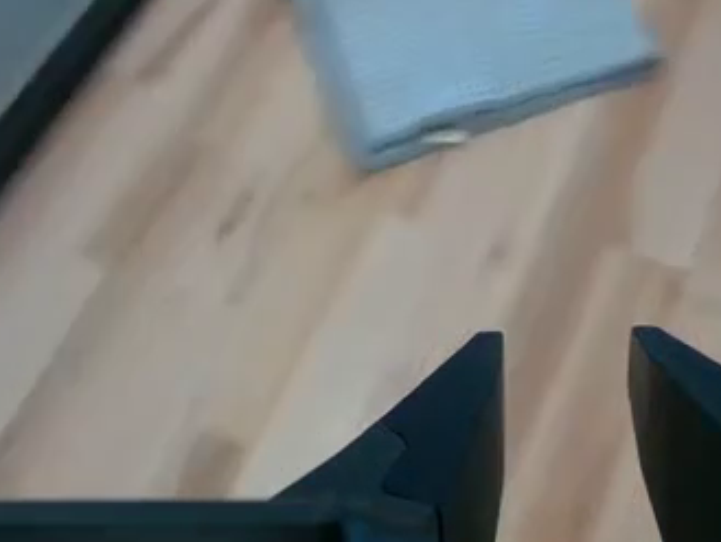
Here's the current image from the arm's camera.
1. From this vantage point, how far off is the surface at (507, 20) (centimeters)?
Maybe 44.2 centimeters.
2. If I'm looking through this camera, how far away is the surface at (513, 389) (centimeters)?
It's 36.6 centimeters away.
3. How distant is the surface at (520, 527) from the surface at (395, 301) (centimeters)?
Roughly 13.5 centimeters in a straight line.
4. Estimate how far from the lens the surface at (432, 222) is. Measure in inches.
Approximately 16.2 inches.
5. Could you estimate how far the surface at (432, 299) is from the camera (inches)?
Approximately 15.5 inches.
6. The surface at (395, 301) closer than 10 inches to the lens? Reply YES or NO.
NO
